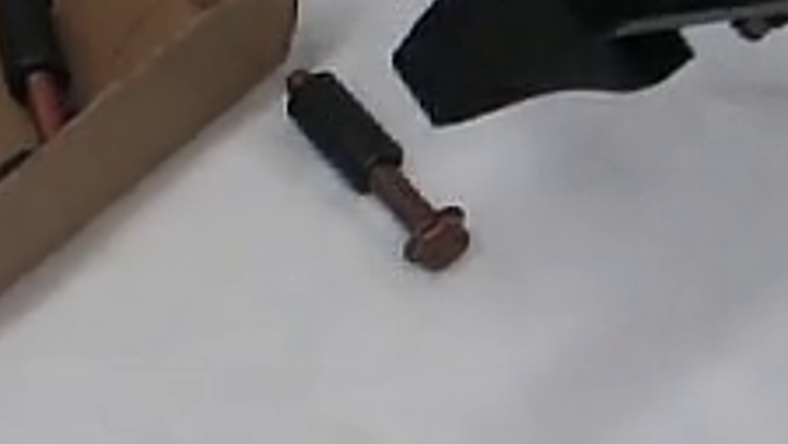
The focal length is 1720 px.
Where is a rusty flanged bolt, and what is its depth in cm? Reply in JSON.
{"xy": [334, 120], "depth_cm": 47.3}
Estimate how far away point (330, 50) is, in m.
0.504
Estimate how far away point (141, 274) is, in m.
0.455
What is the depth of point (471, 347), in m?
0.458
